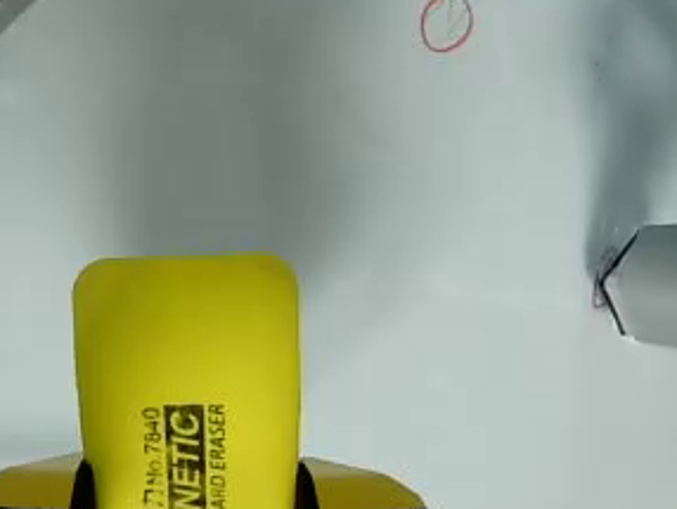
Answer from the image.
**Question:** Need to know if point (145,204) is further from the camera than the eraser seen at (183,382).
**Answer:** yes

**Question:** How far from the camera would you say point (74,500) is?
**Answer:** Somewhere near 7.1 cm.

**Question:** Which of point (538,24) and point (138,342) is the camera farther from?
**Answer:** Point (538,24), I'd say.

**Question:** What depth does the camera see point (484,417) at?
**Answer:** 23.1 cm.

**Question:** What is the distance between the camera and point (252,209)?
**Answer:** Somewhere near 20.1 cm.

**Question:** Point (415,245) — depth?
**Answer:** Estimated at 22.0 cm.

